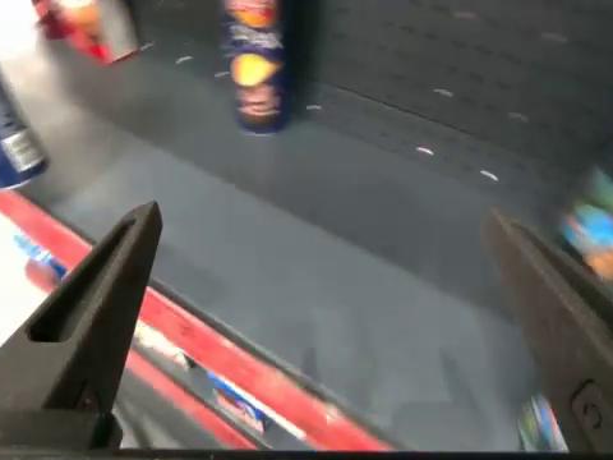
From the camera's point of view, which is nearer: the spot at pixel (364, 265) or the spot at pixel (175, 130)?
The spot at pixel (364, 265)

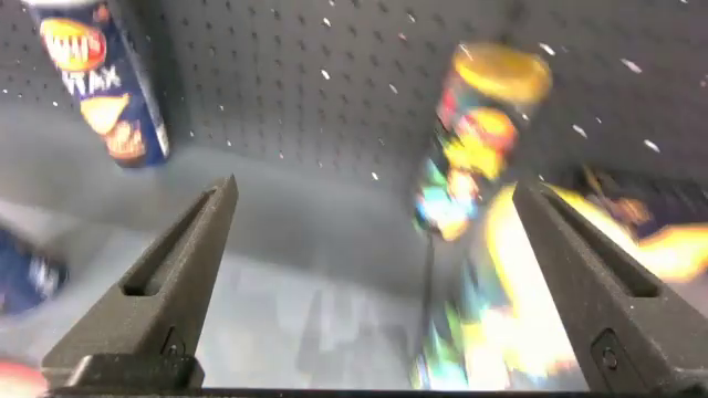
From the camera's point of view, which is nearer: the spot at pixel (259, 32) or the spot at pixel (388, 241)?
The spot at pixel (259, 32)

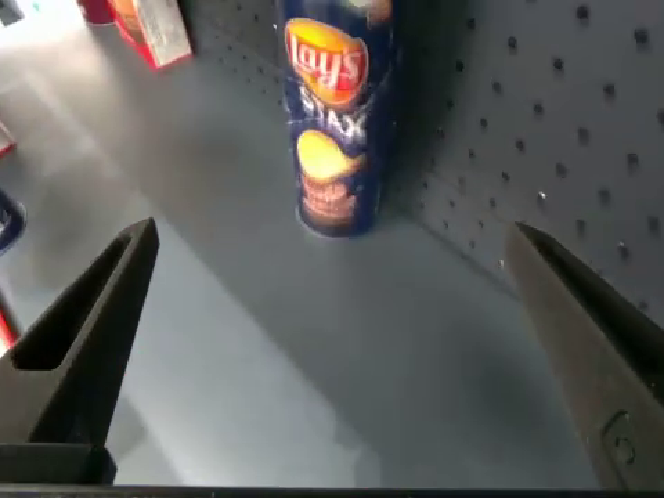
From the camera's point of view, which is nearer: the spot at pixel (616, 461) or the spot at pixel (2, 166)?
The spot at pixel (616, 461)

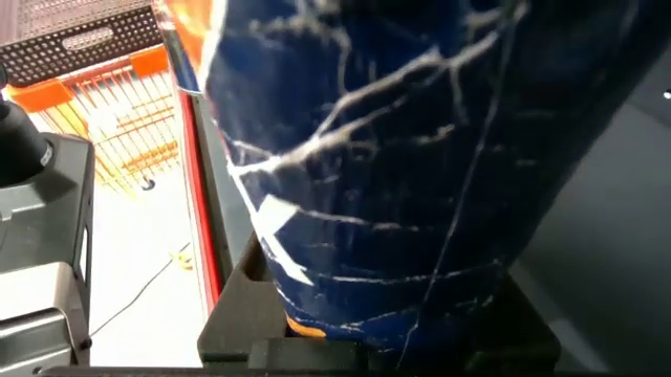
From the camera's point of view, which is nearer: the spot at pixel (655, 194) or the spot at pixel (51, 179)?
The spot at pixel (655, 194)

